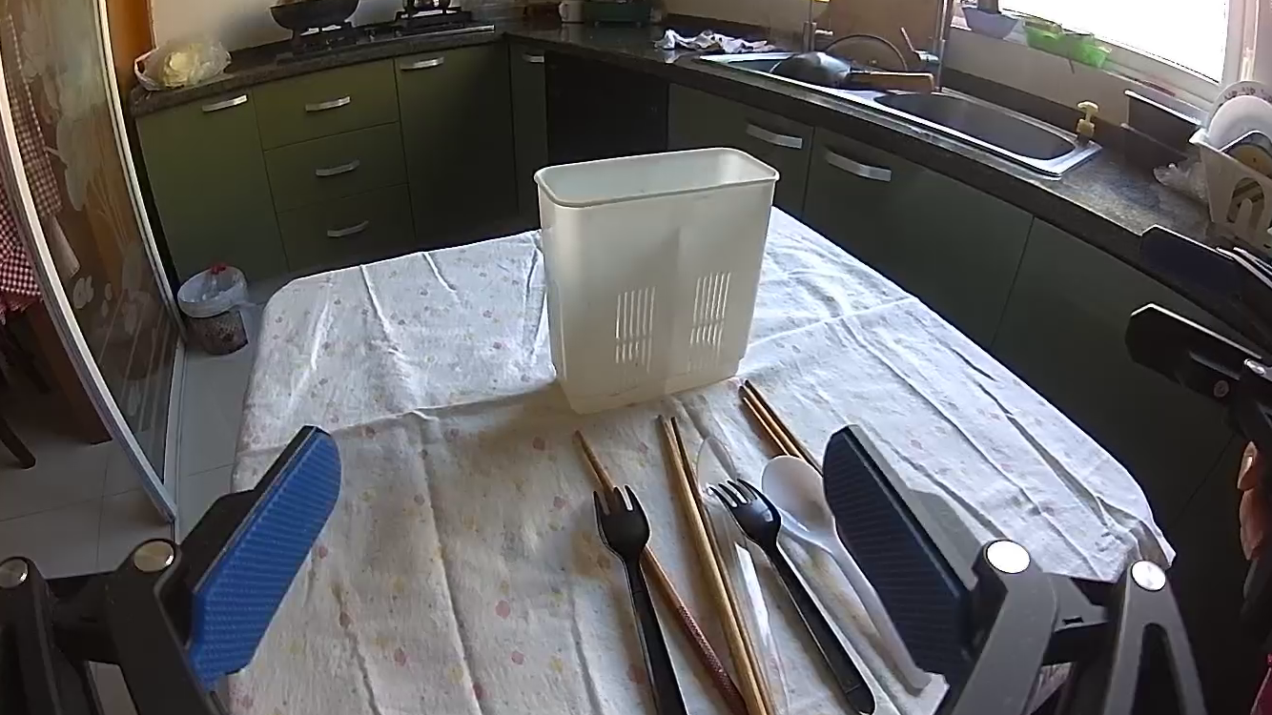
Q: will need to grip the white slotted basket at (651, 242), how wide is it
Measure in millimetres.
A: Approx. 141 mm.
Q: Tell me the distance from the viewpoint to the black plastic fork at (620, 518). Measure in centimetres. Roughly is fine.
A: Approx. 30 cm.
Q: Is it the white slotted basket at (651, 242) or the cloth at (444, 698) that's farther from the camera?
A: The white slotted basket.
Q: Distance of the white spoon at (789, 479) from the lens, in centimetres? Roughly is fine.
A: Approx. 33 cm.
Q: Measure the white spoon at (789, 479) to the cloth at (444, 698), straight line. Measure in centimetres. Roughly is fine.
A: Approx. 24 cm.
